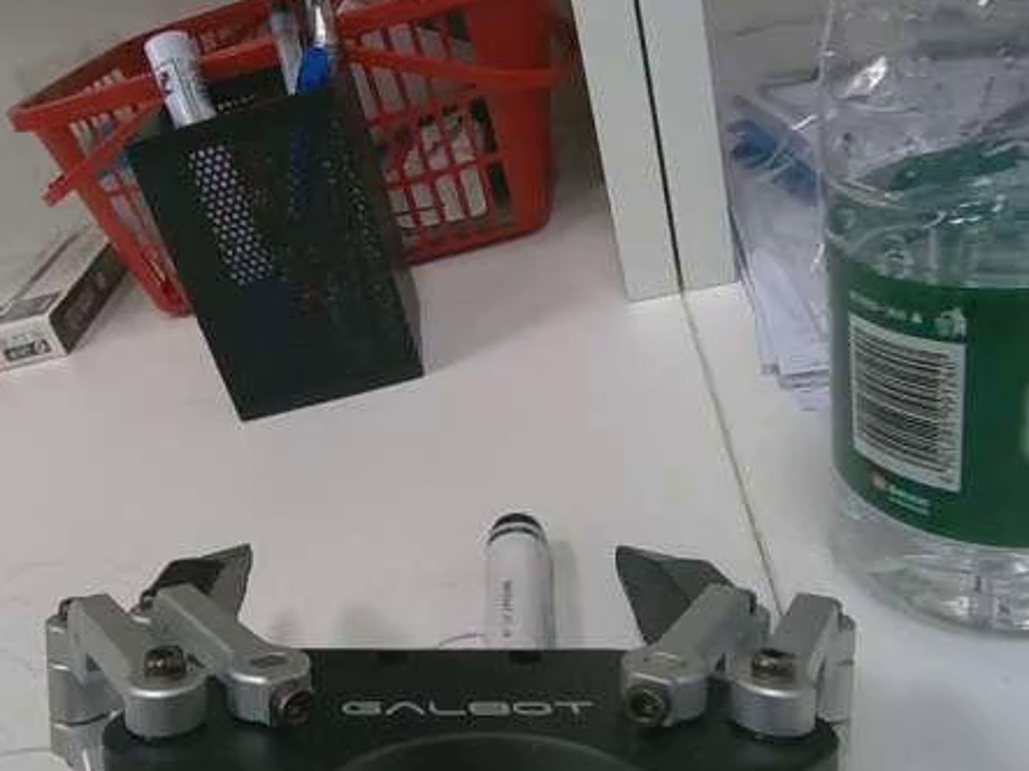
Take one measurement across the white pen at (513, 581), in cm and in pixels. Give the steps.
Real size ≈ 1.6 cm
Opposite edges: (486, 581), (553, 581)
Size in pixels = 553 − 486 = 67 px
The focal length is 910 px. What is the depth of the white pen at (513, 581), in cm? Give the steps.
Distance = focal length × real size ÷ size in pixels = 910 × 1.6 ÷ 67 = 21.7 cm
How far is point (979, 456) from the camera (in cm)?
15.3
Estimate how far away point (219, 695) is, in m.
0.12
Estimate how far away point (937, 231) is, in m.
0.14
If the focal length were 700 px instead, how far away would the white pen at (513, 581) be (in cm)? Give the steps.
Distance = focal length × real size ÷ size in pixels = 700 × 1.6 ÷ 67 = 16.7 cm
